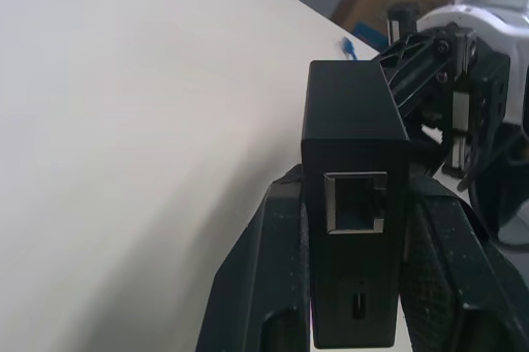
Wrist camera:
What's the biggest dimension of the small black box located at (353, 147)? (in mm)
~71 mm.
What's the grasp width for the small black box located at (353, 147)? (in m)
~0.018 m.
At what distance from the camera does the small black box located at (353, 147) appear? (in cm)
~7.4 cm.
